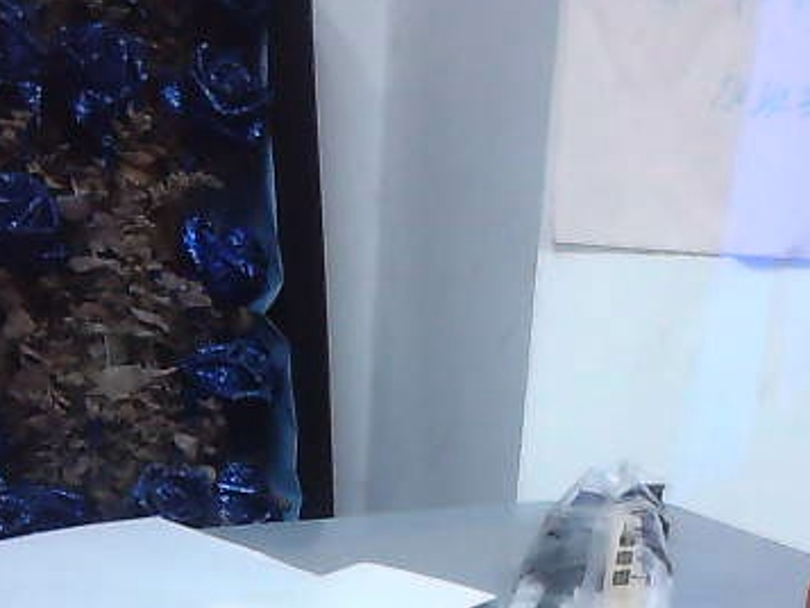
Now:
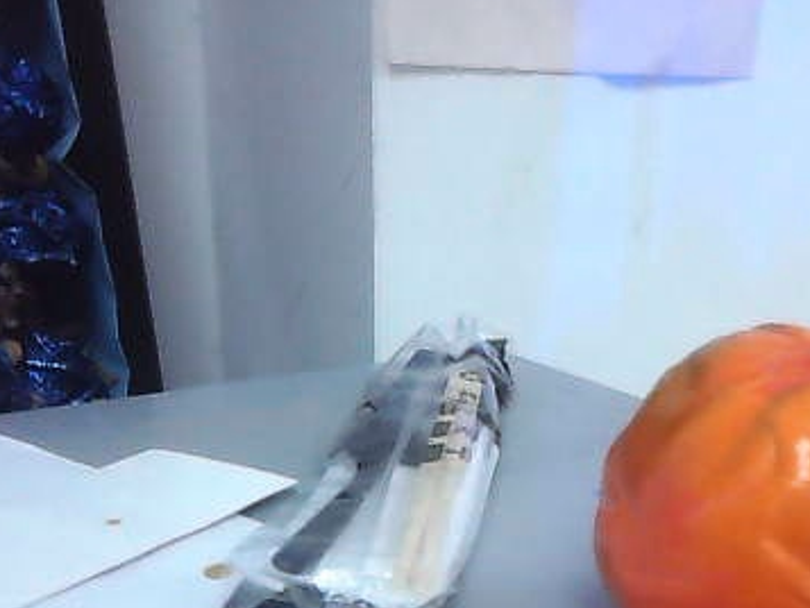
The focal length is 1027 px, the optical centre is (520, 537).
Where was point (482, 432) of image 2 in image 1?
[656, 563]
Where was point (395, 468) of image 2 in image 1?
[586, 589]
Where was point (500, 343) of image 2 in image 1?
[657, 488]
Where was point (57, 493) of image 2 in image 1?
[291, 593]
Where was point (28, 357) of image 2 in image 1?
[220, 481]
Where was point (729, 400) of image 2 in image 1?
out of view
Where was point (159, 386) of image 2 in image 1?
[330, 512]
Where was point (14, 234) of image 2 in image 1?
[223, 374]
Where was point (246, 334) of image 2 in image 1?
[393, 472]
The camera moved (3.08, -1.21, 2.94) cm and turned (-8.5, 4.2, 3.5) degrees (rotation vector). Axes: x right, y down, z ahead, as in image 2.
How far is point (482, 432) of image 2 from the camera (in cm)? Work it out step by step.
Same point in image 1: (656, 563)
Lens distortion: small
With the camera's turn undone = (656, 563) rotated by (8.5, -4.2, -3.5) degrees = (577, 404)
Parallax in x = 577 − 482 = 95 px
Pixels from centre = 577 − 520 = 57 px
Depth = (focal length × move right − pixels from centre × move ahead) ÷ parallax = (1027 × 3.08 − 57 × 2.94) ÷ 95 = (3163.16 − 167.58) ÷ 95 = 2995.58 ÷ 95 = 31.5 cm
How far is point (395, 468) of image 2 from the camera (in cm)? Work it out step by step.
Same point in image 1: (586, 589)
Lens distortion: small
With the camera's turn undone = (586, 589) rotated by (8.5, -4.2, -3.5) degrees = (509, 435)
Parallax in x = 509 − 395 = 114 px
Pixels from centre = 509 − 520 = -11 px
Depth = (focal length × move right − pixels from centre × move ahead) ÷ parallax = (1027 × 3.08 − (-11) × 2.94) ÷ 114 = (3163.16 − (-32.34)) ÷ 114 = 3195.5 ÷ 114 = 28.0 cm
